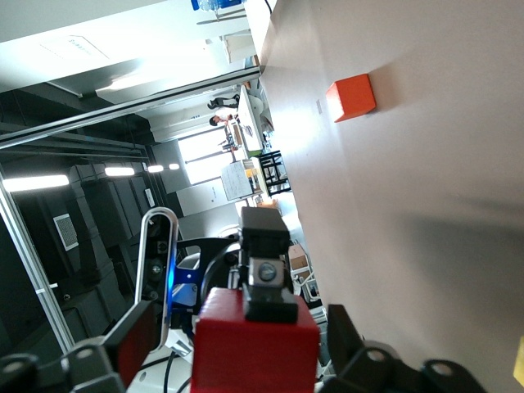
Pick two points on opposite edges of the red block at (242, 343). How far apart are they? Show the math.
Actual span ≈ 3.7 cm
Endpoints: (195, 339), (318, 350)
Span in the image = √((318 - 195)² + (350 - 339)²) = 123 px
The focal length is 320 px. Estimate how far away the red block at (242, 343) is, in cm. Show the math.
Distance = focal length × actual span / span in the image = 320 × 3.7 / 123 = 9.6 cm
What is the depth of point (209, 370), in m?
0.10
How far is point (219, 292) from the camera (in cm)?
12.3
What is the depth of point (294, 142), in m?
1.00
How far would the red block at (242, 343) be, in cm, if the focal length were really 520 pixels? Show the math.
Distance = focal length × actual span / span in the image = 520 × 3.7 / 123 = 15.6 cm
